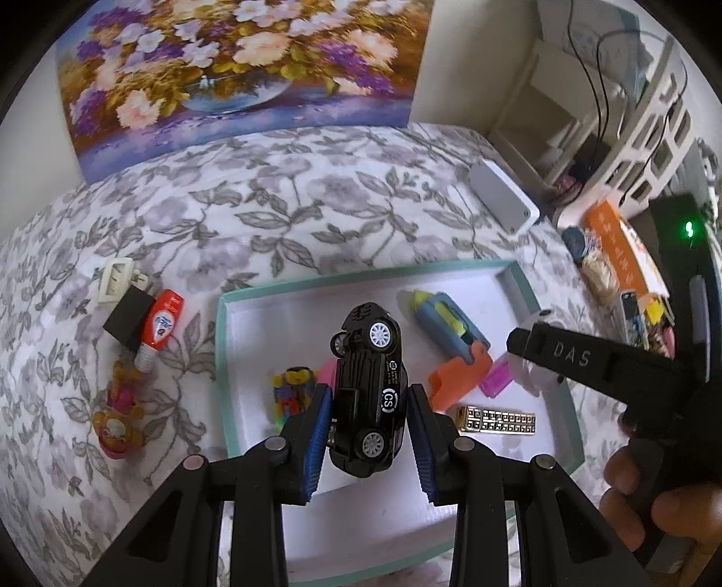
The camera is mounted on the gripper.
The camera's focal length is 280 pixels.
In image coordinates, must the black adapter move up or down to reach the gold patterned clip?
down
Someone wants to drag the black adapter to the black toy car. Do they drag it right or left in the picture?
right
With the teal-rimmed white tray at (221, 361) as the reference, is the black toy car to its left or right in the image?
right
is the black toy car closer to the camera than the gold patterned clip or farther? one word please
closer
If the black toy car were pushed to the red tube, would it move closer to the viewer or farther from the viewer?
farther
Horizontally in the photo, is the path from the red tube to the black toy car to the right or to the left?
right
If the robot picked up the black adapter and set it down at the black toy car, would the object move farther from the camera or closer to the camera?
closer
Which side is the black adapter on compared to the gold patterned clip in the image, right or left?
left
